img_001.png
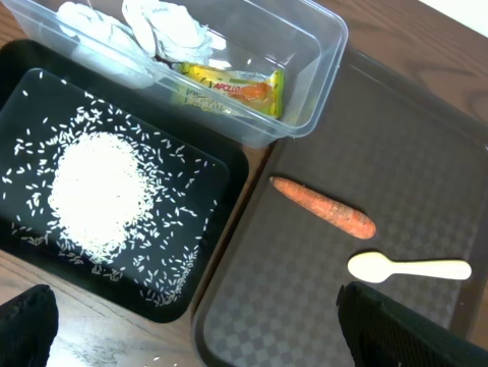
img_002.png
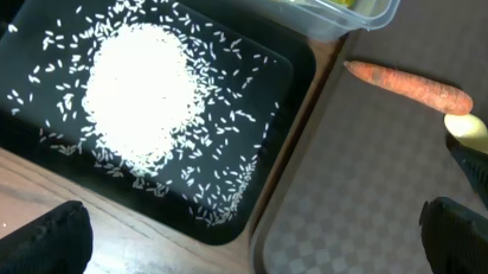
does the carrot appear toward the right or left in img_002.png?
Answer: Right
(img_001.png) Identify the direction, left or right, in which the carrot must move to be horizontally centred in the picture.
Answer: Left
